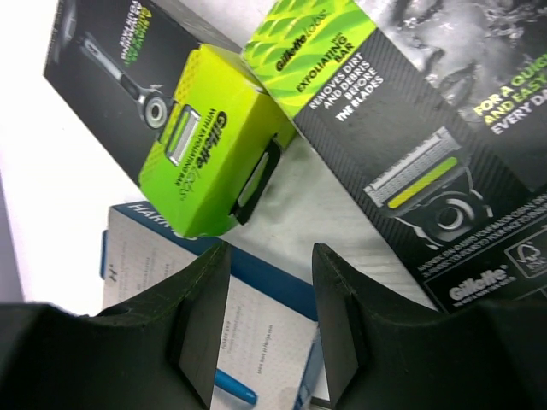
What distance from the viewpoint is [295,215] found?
0.700 feet

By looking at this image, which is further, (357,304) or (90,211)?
(90,211)

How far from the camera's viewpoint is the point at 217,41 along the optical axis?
189 mm

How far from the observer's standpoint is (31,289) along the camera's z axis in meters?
0.448

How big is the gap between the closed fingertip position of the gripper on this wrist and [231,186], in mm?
52

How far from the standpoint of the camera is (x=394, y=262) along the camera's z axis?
184mm

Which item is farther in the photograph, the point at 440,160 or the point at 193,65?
the point at 193,65

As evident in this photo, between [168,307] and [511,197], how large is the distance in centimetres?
10.7

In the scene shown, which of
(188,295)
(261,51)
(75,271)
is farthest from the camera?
(75,271)

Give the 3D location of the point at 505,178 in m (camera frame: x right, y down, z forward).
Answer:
(0.075, -0.008, 0.106)

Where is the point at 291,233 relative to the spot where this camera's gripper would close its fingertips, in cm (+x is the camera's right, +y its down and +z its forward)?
(1.5, 0.0, 6.7)

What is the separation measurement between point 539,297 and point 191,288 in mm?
108

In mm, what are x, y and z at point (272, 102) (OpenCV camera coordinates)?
(0, -49, 162)

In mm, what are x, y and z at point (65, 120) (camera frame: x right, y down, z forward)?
(-215, -87, 347)

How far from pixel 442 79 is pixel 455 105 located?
1.0 centimetres

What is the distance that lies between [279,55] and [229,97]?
3.3cm

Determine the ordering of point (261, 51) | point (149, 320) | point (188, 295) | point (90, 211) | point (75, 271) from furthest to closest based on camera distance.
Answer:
point (75, 271) > point (90, 211) > point (261, 51) > point (188, 295) > point (149, 320)

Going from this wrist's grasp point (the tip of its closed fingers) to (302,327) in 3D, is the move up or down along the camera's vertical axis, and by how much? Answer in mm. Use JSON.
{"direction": "down", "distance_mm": 48}

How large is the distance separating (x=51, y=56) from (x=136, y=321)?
0.263 metres

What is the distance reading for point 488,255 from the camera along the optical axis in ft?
0.365

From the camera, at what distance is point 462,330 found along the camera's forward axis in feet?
0.118

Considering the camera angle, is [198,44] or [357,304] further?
[198,44]

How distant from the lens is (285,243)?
220 mm

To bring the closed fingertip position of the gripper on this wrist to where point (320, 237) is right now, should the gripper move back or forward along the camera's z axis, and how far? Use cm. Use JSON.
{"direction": "forward", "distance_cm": 5.6}

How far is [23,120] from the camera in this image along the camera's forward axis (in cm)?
39.7

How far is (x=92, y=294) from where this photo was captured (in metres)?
0.362

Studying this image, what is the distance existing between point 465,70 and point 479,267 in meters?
0.066
